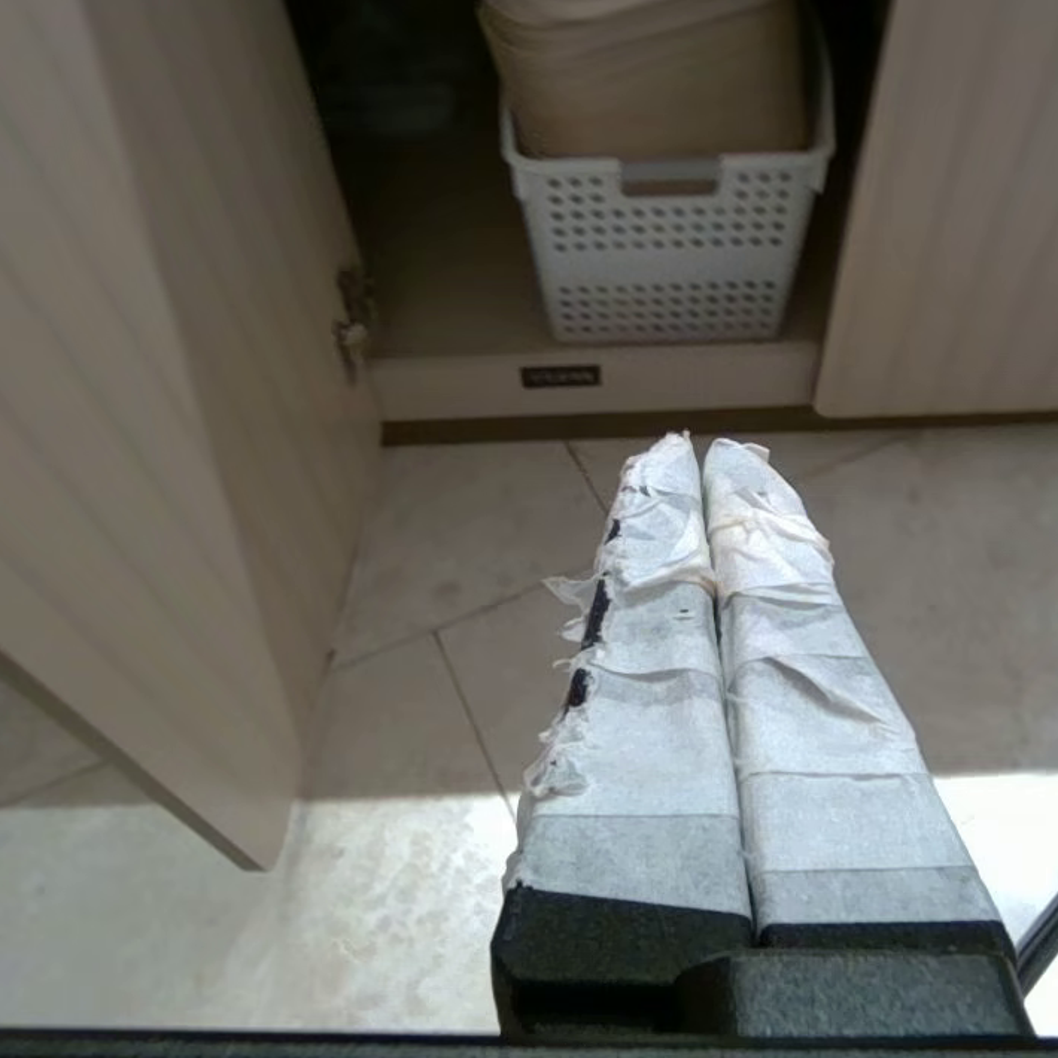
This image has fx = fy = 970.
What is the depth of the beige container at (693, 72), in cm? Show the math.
Physical size ≈ 23.4 cm
Opposite edges: (501, 72), (800, 72)
Apparent size = 800 − 501 = 299 px
Distance from the camera = focal length × physical size / apparent size = 970 × 23.4 / 299 = 75.9 cm
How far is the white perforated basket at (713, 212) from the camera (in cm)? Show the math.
Physical size ≈ 23.6 cm
Opposite edges: (531, 240), (814, 197)
Apparent size = √((814 − 531)² + (240 − 197)²) = 286 px
Distance from the camera = focal length × physical size / apparent size = 970 × 23.6 / 286 = 80.0 cm
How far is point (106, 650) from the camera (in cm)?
47.6
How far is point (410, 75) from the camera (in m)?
1.137
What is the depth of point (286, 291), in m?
0.678
